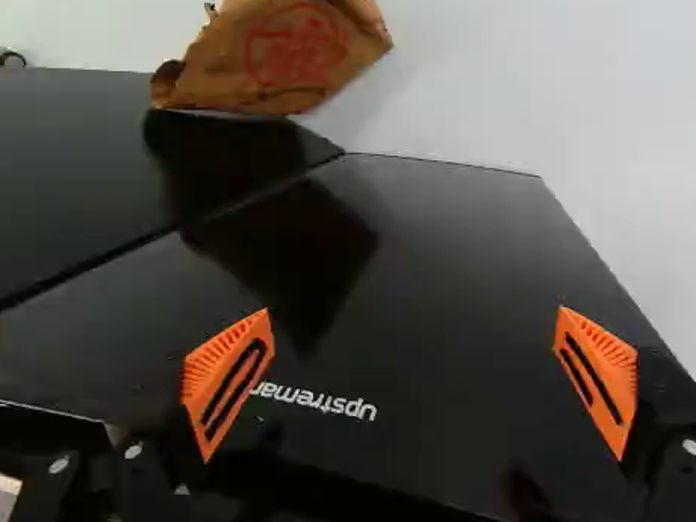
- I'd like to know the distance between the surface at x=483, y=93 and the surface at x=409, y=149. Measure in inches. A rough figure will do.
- I'd say 8 in.
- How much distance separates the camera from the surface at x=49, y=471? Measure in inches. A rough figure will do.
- Looks like 5 in.
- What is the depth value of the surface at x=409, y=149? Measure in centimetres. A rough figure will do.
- Approximately 86 cm.
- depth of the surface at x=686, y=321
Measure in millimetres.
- 786 mm or so.
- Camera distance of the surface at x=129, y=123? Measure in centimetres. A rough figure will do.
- 58 cm.
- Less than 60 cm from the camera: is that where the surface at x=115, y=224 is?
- Yep.
